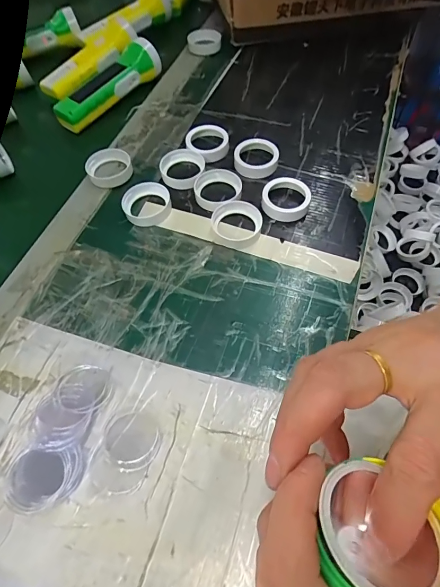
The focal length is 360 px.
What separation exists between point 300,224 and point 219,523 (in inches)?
11.29

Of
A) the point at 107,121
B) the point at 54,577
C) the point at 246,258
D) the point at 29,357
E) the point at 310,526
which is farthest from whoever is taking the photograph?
the point at 107,121

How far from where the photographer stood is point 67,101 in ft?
1.58

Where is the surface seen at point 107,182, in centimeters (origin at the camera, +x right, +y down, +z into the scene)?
(-13.4, -13.2, 43.2)

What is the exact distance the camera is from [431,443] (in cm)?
12.8

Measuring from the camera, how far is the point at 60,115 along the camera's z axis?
18.92 inches

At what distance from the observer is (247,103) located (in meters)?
0.50

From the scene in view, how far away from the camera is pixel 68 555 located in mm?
256

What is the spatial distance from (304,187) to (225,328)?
18.7cm

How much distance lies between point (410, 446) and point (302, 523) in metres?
0.05

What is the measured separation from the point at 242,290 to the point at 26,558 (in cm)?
26.8

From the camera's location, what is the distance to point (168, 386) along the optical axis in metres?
0.32

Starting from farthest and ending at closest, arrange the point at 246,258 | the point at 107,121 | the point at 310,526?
1. the point at 107,121
2. the point at 246,258
3. the point at 310,526

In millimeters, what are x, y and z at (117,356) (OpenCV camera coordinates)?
(-93, 58, 330)

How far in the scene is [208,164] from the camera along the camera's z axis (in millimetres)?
448

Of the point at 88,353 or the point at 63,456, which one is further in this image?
the point at 88,353

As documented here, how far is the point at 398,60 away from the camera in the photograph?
1.782ft

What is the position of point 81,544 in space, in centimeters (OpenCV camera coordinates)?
(-9.9, 17.9, 25.9)

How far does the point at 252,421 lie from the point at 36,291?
0.25m

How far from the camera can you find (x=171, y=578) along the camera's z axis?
0.813 feet

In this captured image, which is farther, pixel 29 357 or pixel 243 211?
pixel 243 211

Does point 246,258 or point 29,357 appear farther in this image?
point 246,258

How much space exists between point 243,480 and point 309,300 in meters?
0.17
